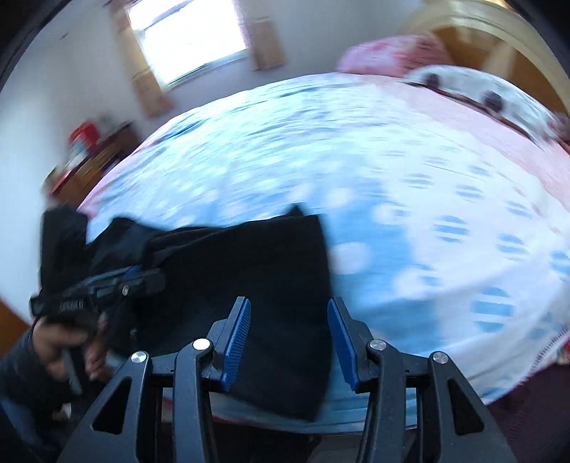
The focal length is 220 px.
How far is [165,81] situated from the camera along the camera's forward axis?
166.0 centimetres

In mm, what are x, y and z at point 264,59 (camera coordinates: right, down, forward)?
(-208, -1740, 1492)

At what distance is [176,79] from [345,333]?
2.726 metres

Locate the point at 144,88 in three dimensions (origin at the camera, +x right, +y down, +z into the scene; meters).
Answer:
(-1.541, -1.700, 1.521)

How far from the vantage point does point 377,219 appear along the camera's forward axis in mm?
181

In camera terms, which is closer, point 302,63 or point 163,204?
point 163,204

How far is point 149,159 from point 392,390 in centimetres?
85.5

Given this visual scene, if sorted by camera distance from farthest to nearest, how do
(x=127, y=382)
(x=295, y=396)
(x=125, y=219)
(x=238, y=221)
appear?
(x=125, y=219) → (x=238, y=221) → (x=295, y=396) → (x=127, y=382)

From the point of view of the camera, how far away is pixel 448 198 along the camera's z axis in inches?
6.36

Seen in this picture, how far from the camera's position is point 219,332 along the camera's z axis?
0.085m

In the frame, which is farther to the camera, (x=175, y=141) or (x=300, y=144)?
(x=175, y=141)

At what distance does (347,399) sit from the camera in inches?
4.17

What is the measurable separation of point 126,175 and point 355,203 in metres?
0.782

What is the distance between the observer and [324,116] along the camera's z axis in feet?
1.447

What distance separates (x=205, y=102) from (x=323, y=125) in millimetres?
2190

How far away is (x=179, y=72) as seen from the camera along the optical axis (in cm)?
162.6

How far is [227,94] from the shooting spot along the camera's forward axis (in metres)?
1.849
